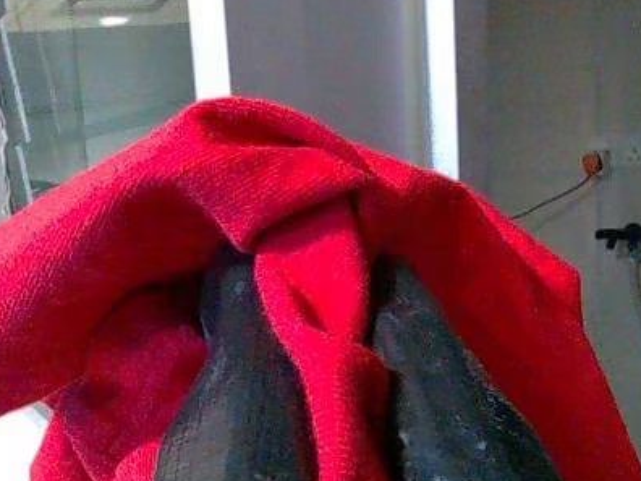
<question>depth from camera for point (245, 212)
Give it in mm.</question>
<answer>The distance from the camera to point (245, 212) is 78 mm.</answer>
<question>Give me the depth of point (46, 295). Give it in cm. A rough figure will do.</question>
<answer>Seen from the camera, point (46, 295) lies at a depth of 8 cm.</answer>
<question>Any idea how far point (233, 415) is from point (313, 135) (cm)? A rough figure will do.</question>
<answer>The segment joining point (233, 415) and point (313, 135) has a length of 4 cm.</answer>
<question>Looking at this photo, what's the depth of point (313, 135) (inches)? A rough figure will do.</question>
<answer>Measured from the camera, point (313, 135) is 3 in away.</answer>
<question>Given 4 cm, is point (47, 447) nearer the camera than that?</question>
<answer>No.</answer>
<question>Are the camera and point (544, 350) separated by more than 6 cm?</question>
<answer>Yes.</answer>
